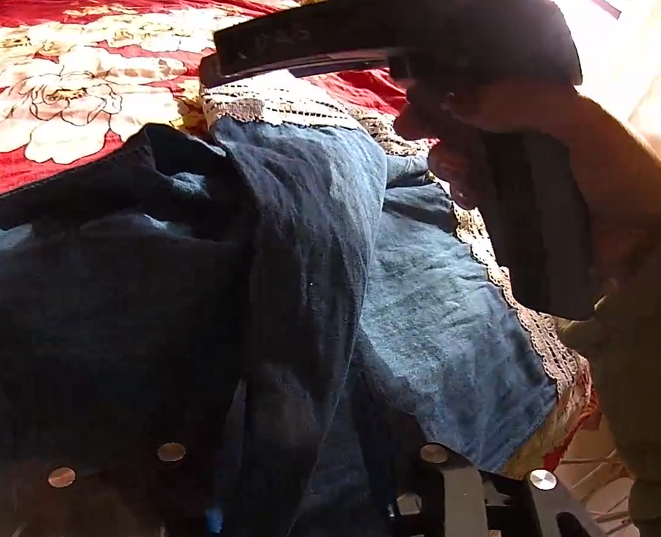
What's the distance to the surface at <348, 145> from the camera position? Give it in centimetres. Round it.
21 cm
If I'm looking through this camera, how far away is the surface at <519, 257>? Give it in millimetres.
144 mm
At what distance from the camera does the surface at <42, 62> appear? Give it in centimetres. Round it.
19 cm
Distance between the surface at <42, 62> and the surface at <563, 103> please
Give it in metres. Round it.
0.34 m
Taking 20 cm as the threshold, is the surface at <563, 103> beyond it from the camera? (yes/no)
No
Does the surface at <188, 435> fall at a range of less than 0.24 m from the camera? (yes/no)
Yes
